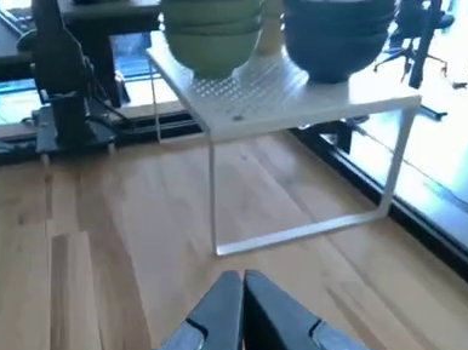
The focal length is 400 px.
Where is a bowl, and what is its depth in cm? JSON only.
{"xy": [212, 53], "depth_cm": 41.9}
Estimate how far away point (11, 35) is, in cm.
109.9
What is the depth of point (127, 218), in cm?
50.6
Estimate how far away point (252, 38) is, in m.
0.422
